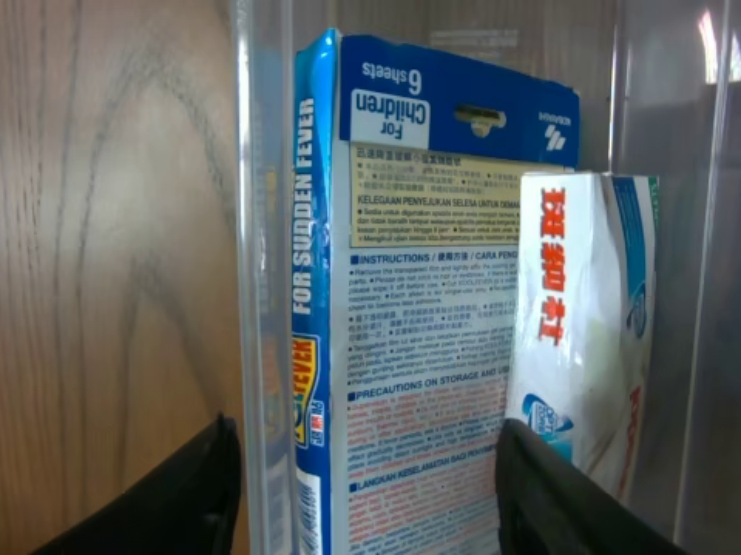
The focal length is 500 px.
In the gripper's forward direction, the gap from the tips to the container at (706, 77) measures 143 mm.
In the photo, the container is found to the right of the gripper.
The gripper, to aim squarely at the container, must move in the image up.
